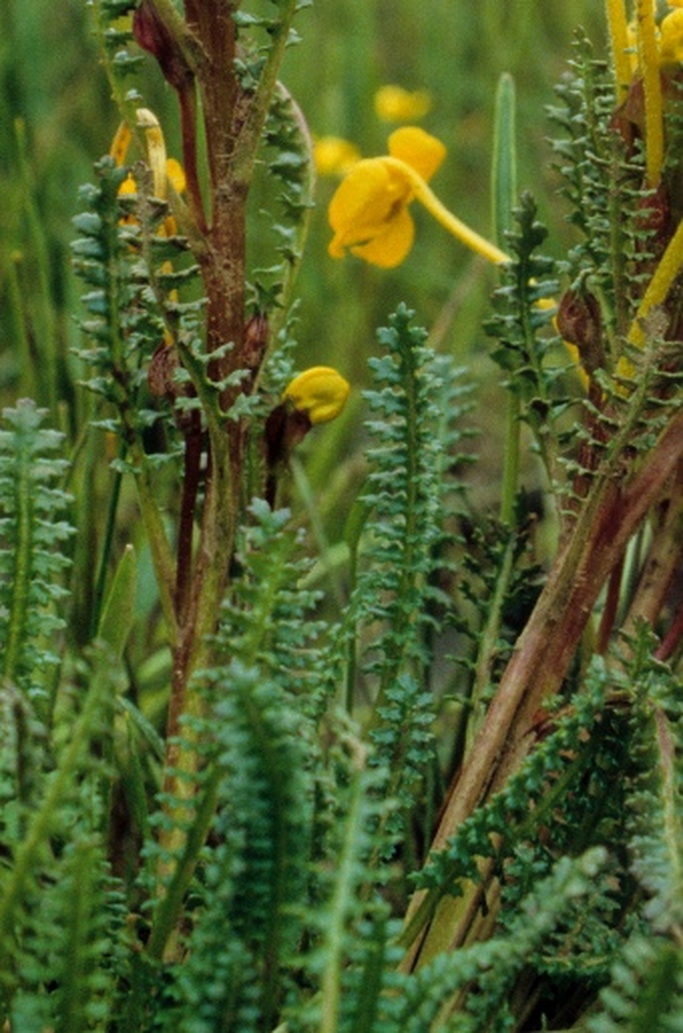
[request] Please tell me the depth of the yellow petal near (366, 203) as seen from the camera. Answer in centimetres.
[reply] 27.8
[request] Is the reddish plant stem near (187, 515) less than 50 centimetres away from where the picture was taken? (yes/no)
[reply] Yes.
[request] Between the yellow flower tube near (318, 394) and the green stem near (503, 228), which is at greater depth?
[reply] green stem
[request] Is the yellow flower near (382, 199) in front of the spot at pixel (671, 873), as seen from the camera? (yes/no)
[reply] No.
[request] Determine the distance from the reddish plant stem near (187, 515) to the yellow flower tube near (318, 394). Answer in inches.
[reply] 0.9
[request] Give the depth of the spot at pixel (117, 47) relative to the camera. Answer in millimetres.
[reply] 238
